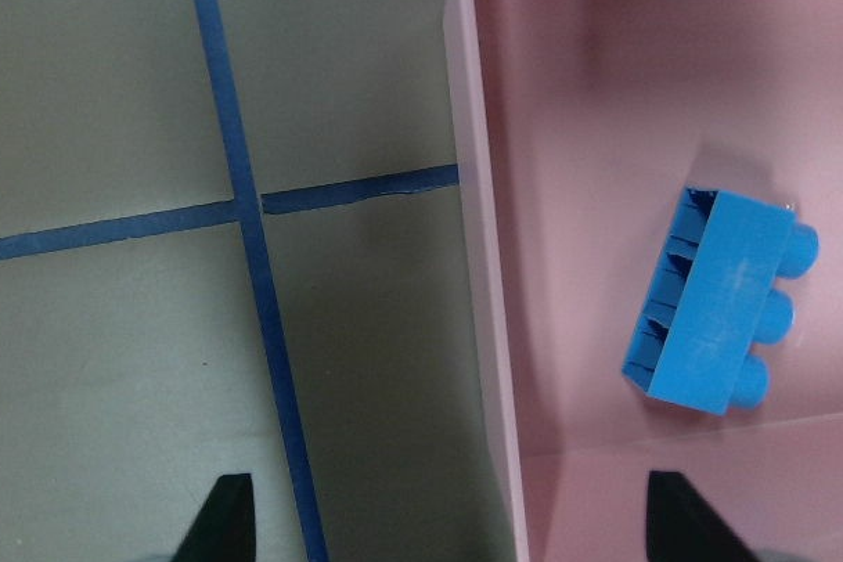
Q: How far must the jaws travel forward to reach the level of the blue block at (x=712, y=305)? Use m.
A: 0.128 meters.
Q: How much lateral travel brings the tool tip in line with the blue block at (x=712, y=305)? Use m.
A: Right 0.125 meters.
